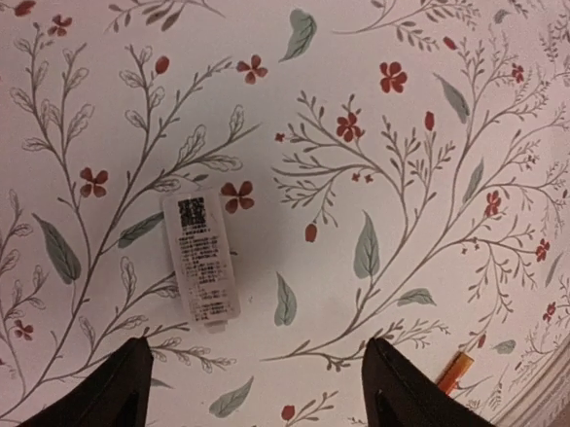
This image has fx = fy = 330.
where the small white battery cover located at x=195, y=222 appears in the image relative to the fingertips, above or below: above
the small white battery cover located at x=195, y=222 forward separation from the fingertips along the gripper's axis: 5 centimeters
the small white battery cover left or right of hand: left
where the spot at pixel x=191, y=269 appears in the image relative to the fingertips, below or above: above
